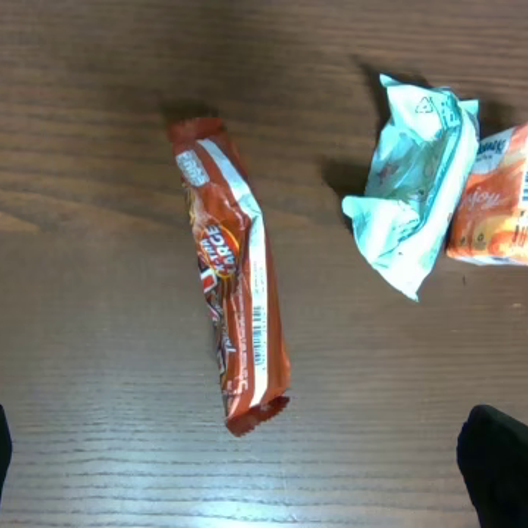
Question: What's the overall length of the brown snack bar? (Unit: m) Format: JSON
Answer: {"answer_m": 0.166}

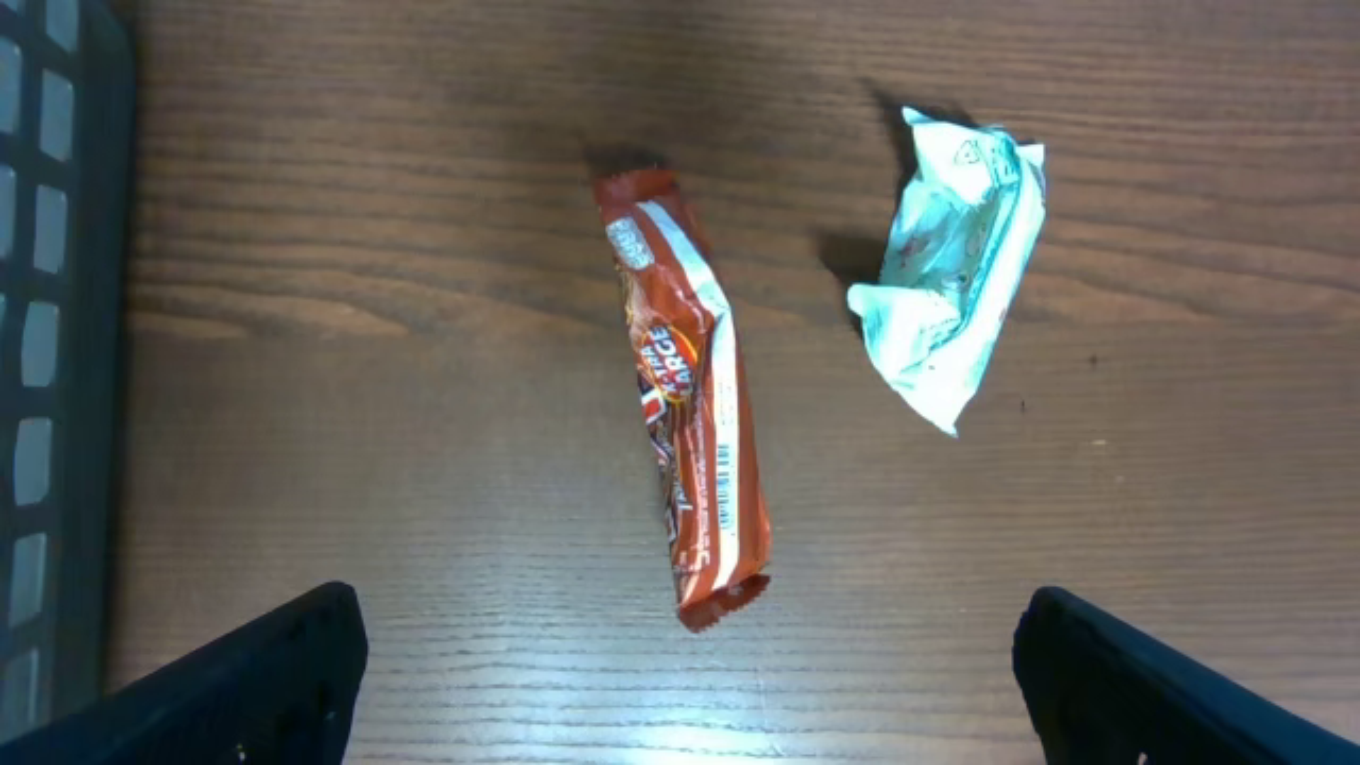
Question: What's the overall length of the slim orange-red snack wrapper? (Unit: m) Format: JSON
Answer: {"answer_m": 0.167}

